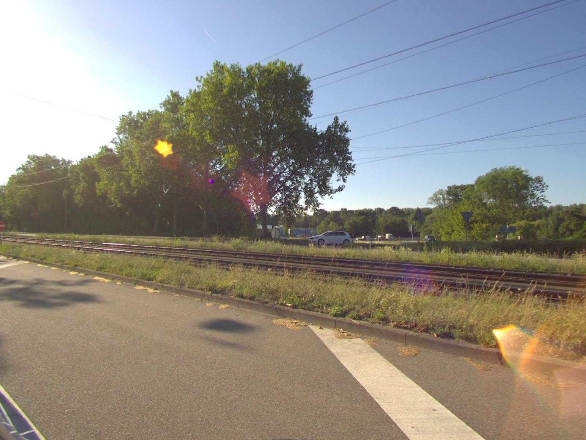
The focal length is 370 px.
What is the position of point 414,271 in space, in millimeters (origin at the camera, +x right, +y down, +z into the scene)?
(3470, 1445, 10563)

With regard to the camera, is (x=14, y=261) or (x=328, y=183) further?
(x=328, y=183)

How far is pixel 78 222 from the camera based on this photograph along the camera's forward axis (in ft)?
238

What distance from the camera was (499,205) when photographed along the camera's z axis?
77.7m

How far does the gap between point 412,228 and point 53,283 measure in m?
43.2

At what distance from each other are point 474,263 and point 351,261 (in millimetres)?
4363

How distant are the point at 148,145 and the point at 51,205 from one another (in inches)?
1986

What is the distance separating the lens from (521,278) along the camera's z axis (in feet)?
33.4

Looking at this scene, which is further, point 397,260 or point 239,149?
point 239,149

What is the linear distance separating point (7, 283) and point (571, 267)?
1557 cm

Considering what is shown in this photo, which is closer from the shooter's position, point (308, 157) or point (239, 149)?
point (239, 149)

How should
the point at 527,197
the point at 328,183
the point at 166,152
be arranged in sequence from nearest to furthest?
the point at 166,152
the point at 328,183
the point at 527,197

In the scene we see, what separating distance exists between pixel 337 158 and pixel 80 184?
56.7 metres

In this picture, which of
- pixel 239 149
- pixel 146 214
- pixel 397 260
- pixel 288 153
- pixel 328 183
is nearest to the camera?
pixel 397 260

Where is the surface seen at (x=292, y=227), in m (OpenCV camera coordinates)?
(-0.08, 0.89, 45.65)

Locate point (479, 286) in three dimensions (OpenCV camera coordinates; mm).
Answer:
(4097, 1412, 8125)

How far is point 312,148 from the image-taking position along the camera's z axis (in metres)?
35.6

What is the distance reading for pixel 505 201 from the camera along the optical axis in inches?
3154

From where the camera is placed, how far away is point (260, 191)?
4130cm

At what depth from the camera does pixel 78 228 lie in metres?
71.5

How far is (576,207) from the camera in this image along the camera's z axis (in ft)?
194

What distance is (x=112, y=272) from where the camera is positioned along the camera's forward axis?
398 inches

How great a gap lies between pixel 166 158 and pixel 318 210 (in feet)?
60.0
